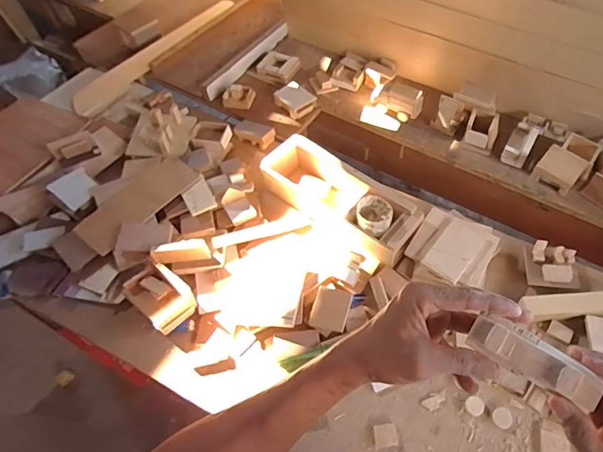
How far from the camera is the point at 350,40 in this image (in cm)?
107.1

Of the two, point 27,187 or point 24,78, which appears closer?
point 27,187

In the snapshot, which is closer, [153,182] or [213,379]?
[213,379]

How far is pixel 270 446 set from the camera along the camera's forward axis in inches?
15.15

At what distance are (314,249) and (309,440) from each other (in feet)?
1.062

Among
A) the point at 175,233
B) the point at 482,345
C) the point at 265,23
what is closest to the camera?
the point at 482,345

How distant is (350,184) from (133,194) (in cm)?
40.8

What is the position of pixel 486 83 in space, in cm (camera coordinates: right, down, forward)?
(42.0, -32.4, 91.0)

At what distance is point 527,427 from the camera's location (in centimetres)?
62.1

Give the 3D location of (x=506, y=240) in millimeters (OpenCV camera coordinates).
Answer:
(399, 28, 786)

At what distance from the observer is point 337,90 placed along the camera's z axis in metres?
1.046

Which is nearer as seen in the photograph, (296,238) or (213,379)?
(213,379)

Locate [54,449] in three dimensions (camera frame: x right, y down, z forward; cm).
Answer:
(-74.6, 69.7, 155.1)

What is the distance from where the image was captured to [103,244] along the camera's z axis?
2.759 feet

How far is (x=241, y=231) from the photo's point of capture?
0.856 meters

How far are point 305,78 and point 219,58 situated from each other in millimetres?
227

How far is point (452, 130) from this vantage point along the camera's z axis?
0.933 m

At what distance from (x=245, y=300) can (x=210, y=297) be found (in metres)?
0.061

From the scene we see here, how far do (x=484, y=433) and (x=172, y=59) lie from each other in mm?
1050

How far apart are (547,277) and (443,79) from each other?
58.8 cm

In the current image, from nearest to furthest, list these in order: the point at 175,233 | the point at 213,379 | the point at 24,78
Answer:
the point at 213,379 < the point at 175,233 < the point at 24,78

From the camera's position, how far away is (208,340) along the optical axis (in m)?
0.763

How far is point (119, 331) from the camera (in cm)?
80.6
